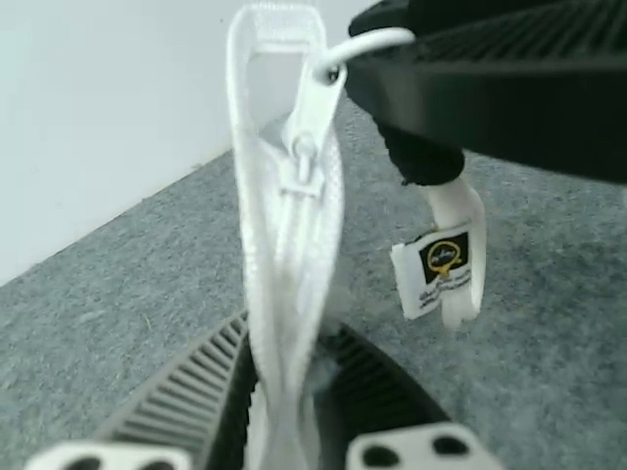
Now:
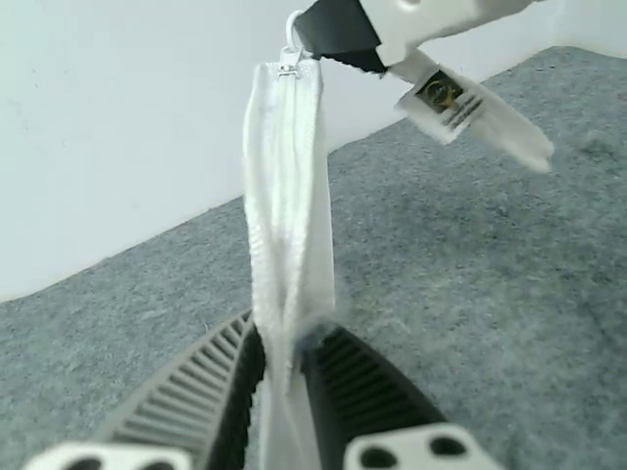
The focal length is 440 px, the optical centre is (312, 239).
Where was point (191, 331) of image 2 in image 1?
[133, 328]
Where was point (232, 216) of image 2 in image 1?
[168, 204]
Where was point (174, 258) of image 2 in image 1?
[109, 255]
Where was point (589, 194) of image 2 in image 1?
hidden
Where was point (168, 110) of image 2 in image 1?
[82, 96]
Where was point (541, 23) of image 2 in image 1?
out of view
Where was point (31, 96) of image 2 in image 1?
out of view
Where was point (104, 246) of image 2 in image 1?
[33, 251]
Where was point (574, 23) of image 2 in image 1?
out of view
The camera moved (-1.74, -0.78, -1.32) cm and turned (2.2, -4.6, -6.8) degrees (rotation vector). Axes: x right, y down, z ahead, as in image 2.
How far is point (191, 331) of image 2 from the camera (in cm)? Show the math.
Same point in image 1: (133, 328)
Lens distortion: small
Corrected for the turn = (133, 328) rotated by (-2.2, 4.6, 6.8) degrees = (162, 323)
Disparity in x = 162 - 191 = -29 px
Pixels from centre = 162 - 312 = -150 px
Depth = (focal length * move right - pixels from centre * move ahead) / disparity = (440 * (-1.74) - (-150) * (-1.32)) / (-29) = (-765.6 - 198) / (-29) = -963.6 / (-29) = 33.2 cm
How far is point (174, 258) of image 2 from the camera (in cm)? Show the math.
Same point in image 1: (109, 255)
Lens distortion: small
Corrected for the turn = (109, 255) rotated by (-2.2, 4.6, 6.8) degrees = (149, 250)
Disparity in x = 149 - 174 = -25 px
Pixels from centre = 149 - 312 = -163 px
Depth = (focal length * move right - pixels from centre * move ahead) / disparity = (440 * (-1.74) - (-163) * (-1.32)) / (-25) = (-765.6 - 215.16) / (-25) = -980.76 / (-25) = 39.2 cm
